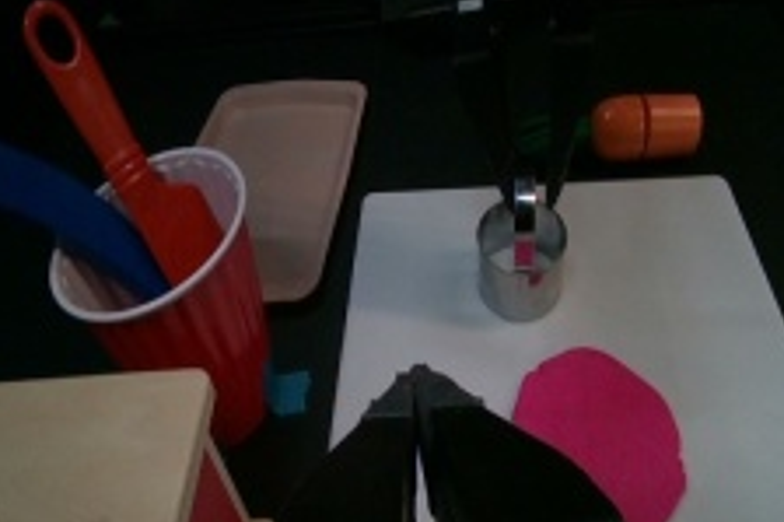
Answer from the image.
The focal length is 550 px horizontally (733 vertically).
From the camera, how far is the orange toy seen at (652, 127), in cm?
Somewhere near 36.7 centimetres.
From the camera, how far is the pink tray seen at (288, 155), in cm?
Somewhere near 45.1 centimetres.
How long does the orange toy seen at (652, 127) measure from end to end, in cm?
Maybe 7.2 centimetres.
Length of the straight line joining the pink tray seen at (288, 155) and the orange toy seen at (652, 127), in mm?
Best guess: 276 millimetres.
